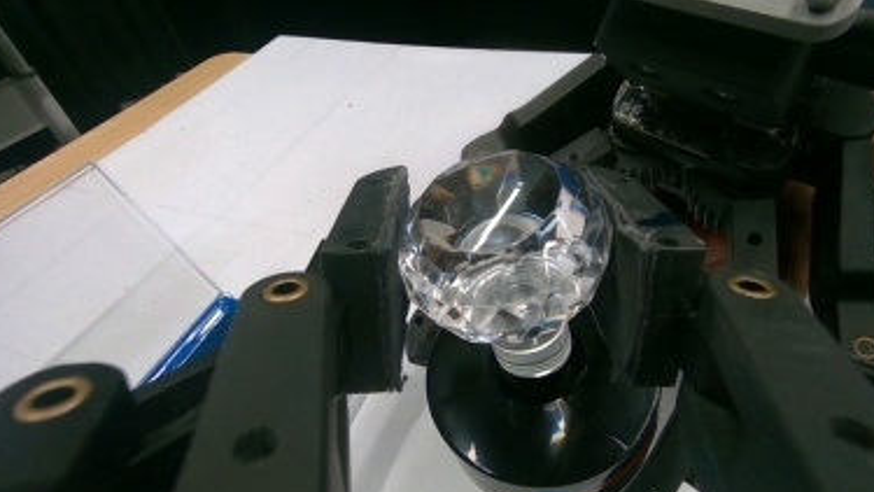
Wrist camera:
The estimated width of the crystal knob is 1.3 inches.
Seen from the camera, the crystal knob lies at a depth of 3.2 inches.
